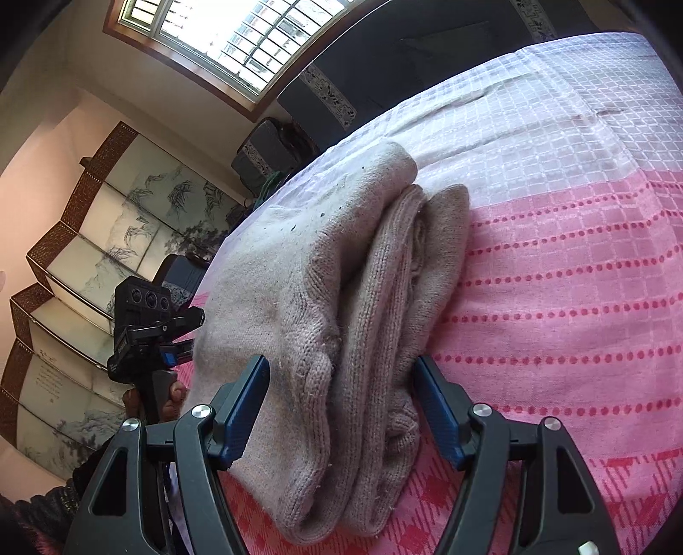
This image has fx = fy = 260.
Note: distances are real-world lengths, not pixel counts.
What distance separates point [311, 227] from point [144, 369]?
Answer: about 0.230 m
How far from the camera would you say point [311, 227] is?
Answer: about 0.152 m
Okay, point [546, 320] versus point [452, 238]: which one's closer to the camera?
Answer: point [546, 320]
